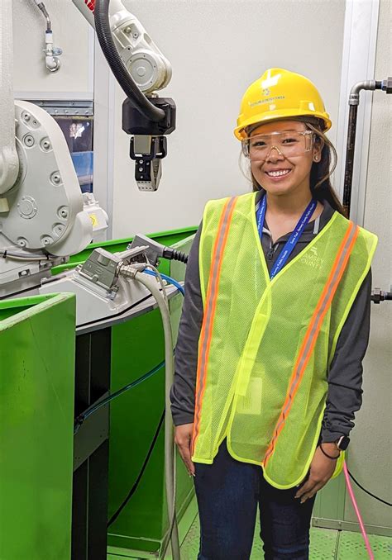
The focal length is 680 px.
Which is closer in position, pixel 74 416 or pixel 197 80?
pixel 74 416

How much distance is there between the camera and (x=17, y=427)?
4.00 ft

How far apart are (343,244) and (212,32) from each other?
5.71 ft

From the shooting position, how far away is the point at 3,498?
1176 millimetres

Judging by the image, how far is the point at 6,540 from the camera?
120 cm

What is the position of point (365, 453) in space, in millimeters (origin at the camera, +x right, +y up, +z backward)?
(643, -655, -2570)

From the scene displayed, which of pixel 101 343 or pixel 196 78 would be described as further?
pixel 196 78

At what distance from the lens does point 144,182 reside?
1.81 m

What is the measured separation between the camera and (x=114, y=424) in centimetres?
245

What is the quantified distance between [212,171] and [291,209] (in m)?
1.52

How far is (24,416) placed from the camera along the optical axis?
49.1 inches

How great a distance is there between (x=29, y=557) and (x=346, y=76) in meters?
1.87

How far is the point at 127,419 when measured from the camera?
243 cm

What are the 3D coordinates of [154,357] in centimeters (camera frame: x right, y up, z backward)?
(-14, -26, -233)

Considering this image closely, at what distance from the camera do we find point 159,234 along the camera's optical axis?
2486 millimetres

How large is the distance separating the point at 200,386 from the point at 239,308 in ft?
0.70

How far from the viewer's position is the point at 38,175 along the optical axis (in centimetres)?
181

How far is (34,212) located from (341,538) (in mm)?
1707

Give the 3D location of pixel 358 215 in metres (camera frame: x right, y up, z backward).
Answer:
(0.59, 0.23, -2.45)

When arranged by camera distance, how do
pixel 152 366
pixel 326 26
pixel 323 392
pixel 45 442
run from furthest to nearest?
pixel 326 26 > pixel 152 366 > pixel 323 392 > pixel 45 442

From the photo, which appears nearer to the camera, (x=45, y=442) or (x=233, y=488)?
(x=45, y=442)

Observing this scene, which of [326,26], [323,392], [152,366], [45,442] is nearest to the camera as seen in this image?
[45,442]

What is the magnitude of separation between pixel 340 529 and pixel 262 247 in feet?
5.05
